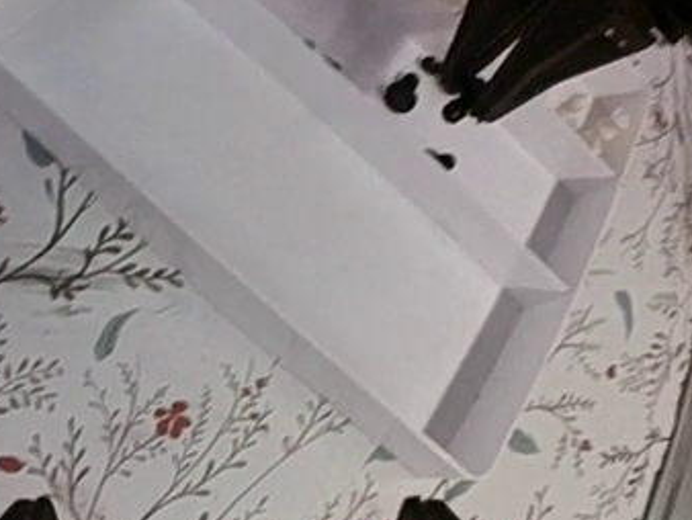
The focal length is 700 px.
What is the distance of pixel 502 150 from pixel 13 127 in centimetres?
24.0

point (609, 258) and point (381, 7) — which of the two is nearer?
point (381, 7)

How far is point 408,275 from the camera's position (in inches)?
12.26

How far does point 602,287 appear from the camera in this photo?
1.214 ft

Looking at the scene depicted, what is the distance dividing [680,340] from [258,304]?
0.277 m

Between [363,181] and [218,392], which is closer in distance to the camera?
[218,392]

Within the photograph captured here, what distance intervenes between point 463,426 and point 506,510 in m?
0.048

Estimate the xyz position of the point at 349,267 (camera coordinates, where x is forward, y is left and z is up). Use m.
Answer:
(0.299, -0.001, -0.003)

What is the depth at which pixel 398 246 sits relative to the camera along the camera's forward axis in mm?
313

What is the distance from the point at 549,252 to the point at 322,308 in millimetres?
135

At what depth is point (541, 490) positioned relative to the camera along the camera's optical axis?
31.6cm

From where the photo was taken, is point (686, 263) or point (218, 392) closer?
point (218, 392)

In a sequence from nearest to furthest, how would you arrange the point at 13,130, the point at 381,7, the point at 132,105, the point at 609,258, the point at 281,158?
1. the point at 13,130
2. the point at 132,105
3. the point at 281,158
4. the point at 381,7
5. the point at 609,258

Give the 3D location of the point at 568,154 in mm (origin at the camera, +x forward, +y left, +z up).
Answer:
(357, -119, 53)

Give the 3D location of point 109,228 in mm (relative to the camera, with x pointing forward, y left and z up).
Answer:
(257, 90, 11)

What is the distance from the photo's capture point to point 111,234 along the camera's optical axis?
0.257m

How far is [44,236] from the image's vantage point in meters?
0.244

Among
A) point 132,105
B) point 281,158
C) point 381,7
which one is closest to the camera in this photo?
point 132,105

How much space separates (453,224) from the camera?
0.321 metres

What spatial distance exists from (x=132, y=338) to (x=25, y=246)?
5.3 cm

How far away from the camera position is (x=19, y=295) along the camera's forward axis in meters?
0.235

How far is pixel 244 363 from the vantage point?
0.268 meters

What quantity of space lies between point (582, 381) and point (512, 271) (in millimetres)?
76
